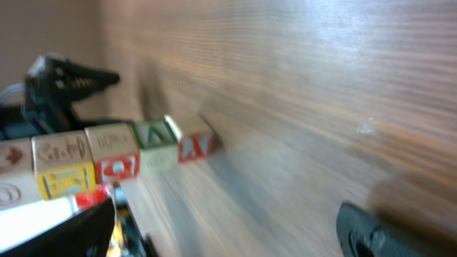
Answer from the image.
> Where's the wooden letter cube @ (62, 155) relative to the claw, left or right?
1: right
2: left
2
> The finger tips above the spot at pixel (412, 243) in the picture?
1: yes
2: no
1
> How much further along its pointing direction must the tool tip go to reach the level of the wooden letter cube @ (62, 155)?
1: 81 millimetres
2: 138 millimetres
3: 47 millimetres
3
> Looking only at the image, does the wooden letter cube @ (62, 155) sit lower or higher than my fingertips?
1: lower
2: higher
2
